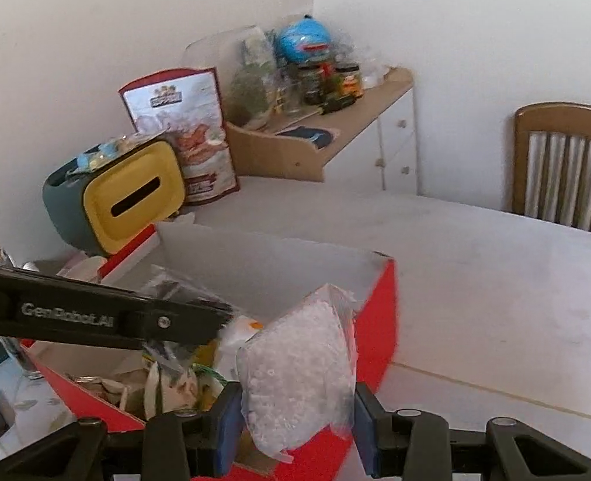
In three-dimensional space, how far apart are point <400, 103> and point <396, 245>? Reply in plain English.
Looks like 64.3 centimetres.
Distance of point <441, 244> from the lens? Reply in plain English.
That's 53.9 centimetres.
Camera distance of point <448, 287>? Reply in plain English.
That's 46.8 centimetres.
Need depth of point <400, 103> from the camera. Reply in plain English.
Point <400, 103> sits about 106.4 centimetres away.
Camera distance of point <31, 100>? Reply in plain English.
It's 60.9 centimetres away.
Give me the depth of point <44, 170>. Reply in plain English.
About 65.7 centimetres from the camera.
At what distance from the camera does point <396, 245> appear? Reply in plain English.
Somewhere near 55.0 centimetres.
